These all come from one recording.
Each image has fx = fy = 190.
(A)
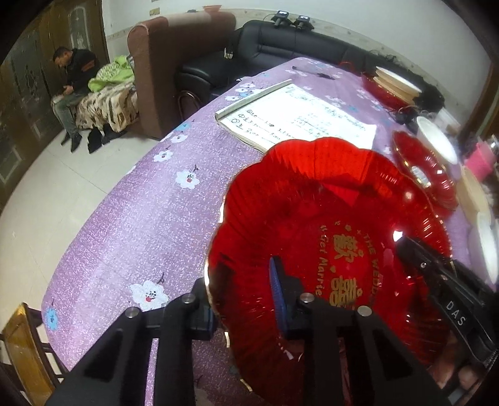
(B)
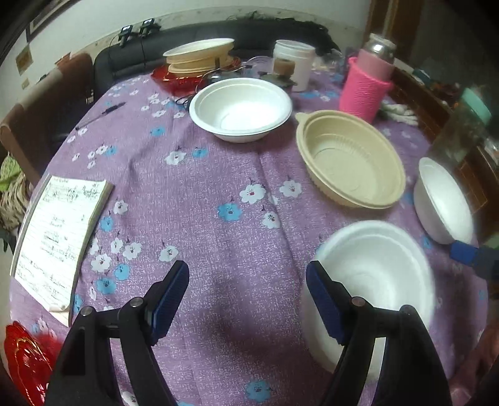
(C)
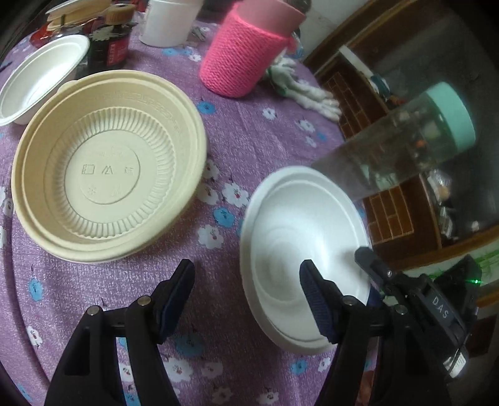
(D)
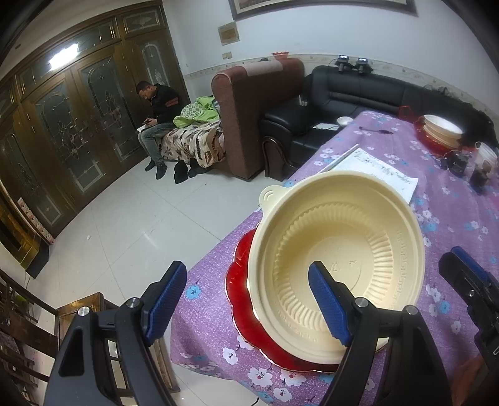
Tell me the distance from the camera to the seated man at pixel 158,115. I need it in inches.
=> Approximately 71.3in.
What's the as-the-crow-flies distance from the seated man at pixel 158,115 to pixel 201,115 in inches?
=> Approximately 21.4in.
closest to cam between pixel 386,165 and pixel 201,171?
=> Pixel 386,165.
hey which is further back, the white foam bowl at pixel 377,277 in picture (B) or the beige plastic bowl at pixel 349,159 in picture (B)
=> The beige plastic bowl.
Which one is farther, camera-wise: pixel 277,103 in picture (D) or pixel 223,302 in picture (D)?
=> Pixel 277,103 in picture (D).
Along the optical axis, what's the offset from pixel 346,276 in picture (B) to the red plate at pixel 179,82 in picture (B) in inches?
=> Approximately 5.1in.
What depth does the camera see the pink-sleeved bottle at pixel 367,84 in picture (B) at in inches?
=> Approximately 8.6in.
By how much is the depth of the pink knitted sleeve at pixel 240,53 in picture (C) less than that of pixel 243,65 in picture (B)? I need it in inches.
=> 4.5in.
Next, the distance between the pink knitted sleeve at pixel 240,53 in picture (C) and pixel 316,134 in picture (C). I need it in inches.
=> Approximately 6.9in.
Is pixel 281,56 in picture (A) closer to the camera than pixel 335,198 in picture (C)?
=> No.
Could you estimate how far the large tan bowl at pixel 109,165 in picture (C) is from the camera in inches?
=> Approximately 4.9in.
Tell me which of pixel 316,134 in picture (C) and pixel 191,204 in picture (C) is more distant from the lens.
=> Pixel 316,134 in picture (C).
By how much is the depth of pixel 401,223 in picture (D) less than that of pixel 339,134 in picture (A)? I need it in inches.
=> 4.4in.
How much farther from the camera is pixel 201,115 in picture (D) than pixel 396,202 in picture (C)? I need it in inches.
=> 45.3in.
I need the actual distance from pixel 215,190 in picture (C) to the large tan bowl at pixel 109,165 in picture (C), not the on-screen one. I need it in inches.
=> Approximately 3.8in.
